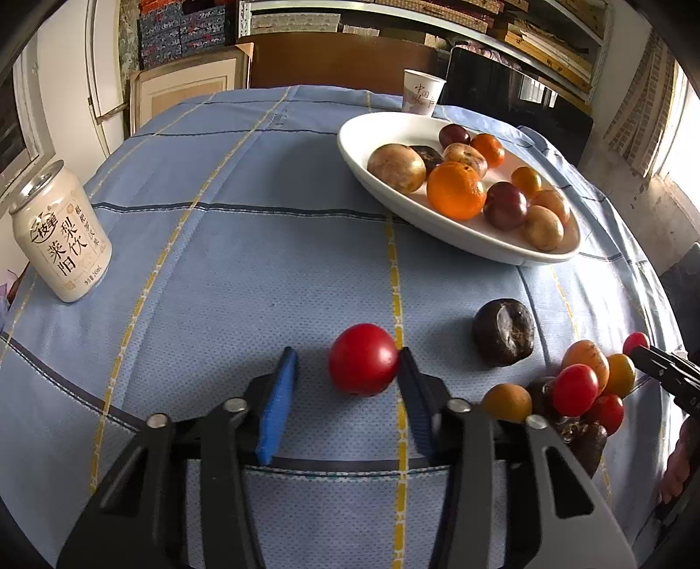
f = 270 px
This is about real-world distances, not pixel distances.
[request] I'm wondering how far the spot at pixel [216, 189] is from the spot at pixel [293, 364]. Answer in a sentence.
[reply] The spot at pixel [216, 189] lies at a distance from the spot at pixel [293, 364] of about 17.4 centimetres.
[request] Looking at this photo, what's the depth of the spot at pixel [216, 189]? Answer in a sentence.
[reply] In this image, the depth of the spot at pixel [216, 189] is roughly 20.4 centimetres.
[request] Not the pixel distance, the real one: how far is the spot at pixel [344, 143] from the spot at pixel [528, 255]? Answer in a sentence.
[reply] As the crow flies, the spot at pixel [344, 143] to the spot at pixel [528, 255] is 15.9 centimetres.
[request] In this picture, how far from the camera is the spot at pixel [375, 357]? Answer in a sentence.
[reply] The scene depth at the spot at pixel [375, 357] is 10.5 centimetres.
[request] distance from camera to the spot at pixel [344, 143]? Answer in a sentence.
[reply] Relative to the camera, the spot at pixel [344, 143] sits at a depth of 19.3 centimetres.
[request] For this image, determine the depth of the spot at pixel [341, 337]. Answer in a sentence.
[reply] From where the picture was taken, the spot at pixel [341, 337] is about 11.3 centimetres away.
